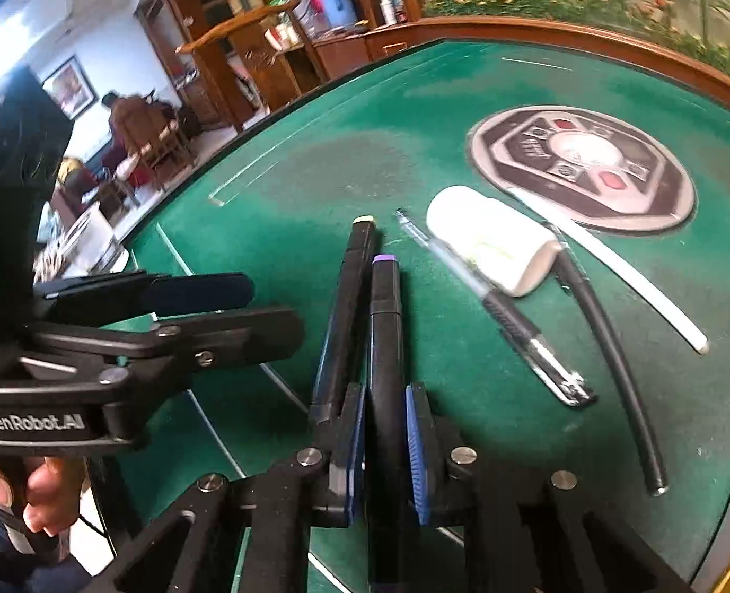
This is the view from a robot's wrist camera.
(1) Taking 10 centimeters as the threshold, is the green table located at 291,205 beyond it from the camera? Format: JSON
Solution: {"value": true}
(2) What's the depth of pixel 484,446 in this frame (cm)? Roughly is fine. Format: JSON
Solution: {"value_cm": 11}
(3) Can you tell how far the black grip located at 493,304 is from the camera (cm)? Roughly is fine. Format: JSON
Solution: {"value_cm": 13}
